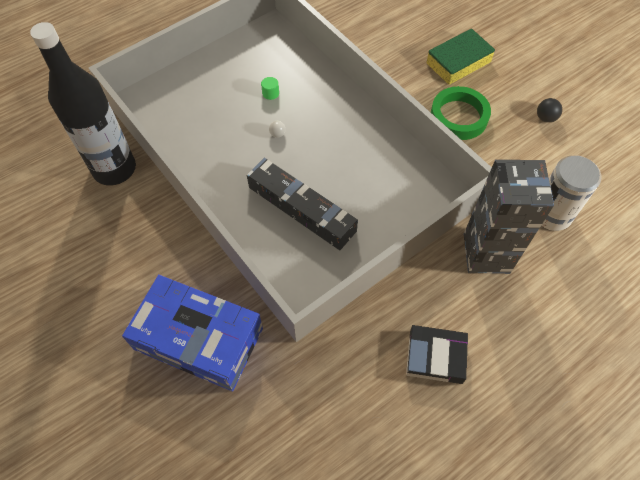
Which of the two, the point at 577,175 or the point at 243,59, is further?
the point at 243,59

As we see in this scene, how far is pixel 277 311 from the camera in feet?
2.85

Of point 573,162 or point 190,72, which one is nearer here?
point 573,162

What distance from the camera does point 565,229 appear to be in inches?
38.41

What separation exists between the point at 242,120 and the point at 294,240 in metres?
0.27

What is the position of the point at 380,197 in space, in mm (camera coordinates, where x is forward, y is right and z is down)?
(1003, 101, -71)

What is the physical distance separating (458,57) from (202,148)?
49.9 centimetres

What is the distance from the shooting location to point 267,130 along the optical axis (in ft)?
3.51

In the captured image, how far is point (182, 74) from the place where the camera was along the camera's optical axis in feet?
3.73

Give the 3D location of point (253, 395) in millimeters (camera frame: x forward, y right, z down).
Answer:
(849, -94, 220)

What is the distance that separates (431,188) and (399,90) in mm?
175

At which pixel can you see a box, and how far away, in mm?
(507, 215), 783 mm

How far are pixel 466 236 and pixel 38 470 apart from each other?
2.294 feet

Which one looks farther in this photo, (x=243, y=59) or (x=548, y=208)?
(x=243, y=59)

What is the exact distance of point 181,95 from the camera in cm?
111.1

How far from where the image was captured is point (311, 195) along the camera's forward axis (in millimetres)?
958

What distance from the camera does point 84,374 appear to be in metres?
0.86

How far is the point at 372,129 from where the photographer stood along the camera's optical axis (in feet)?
3.51
